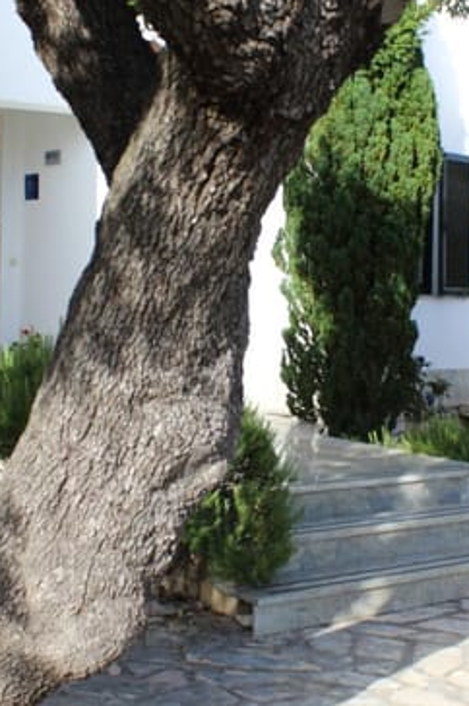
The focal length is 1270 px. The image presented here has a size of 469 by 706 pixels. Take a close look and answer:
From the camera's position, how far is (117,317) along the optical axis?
395cm

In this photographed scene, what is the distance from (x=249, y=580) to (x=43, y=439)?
3.33 m

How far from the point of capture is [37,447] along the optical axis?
4056 millimetres

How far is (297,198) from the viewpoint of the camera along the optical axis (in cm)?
1140

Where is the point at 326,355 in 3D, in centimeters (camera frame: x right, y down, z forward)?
(82, 2, 1127)

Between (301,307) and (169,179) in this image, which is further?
(301,307)

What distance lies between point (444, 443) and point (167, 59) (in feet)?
21.3

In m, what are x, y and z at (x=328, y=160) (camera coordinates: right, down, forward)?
(0.83, -1.71, 11.24)

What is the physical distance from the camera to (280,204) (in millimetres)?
12440

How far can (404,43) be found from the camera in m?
11.4

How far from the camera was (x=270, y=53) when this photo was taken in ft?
11.9

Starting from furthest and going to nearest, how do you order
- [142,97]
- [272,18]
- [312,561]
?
[312,561], [142,97], [272,18]

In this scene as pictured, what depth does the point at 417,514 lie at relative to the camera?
27.7 feet

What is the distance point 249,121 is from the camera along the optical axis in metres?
3.78

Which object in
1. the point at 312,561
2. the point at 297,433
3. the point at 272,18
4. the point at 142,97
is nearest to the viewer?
the point at 272,18

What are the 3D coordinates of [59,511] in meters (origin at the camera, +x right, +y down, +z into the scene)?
(-0.54, 0.49, 3.97)

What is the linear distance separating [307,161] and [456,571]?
4595mm

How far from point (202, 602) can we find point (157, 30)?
4366 millimetres

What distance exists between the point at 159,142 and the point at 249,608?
3796mm

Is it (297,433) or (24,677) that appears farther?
(297,433)

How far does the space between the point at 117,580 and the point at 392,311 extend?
7.63m

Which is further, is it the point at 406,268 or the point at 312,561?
the point at 406,268

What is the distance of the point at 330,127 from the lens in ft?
36.9
